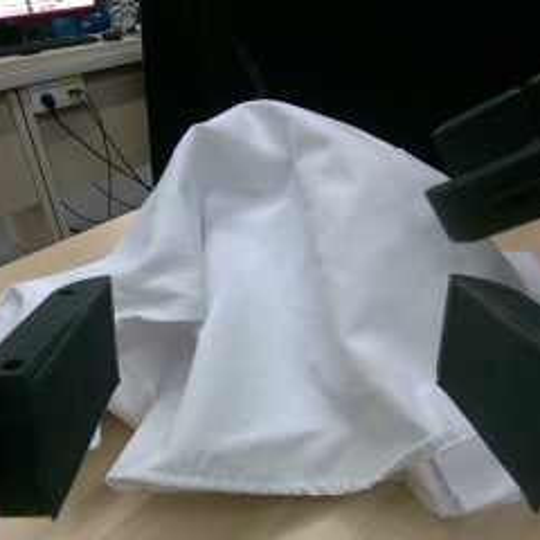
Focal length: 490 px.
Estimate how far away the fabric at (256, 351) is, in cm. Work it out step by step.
Real span ≈ 18.3 cm
Opposite edges: (246, 492), (276, 102)
Span in the image = √((276 − 246)² + (492 − 102)²) = 391 px
Distance = focal length × real span ÷ span in the image = 490 × 18.3 ÷ 391 = 22.9 cm
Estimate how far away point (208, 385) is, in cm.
19.7
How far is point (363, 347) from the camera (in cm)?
19.7
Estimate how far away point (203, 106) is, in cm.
140.3
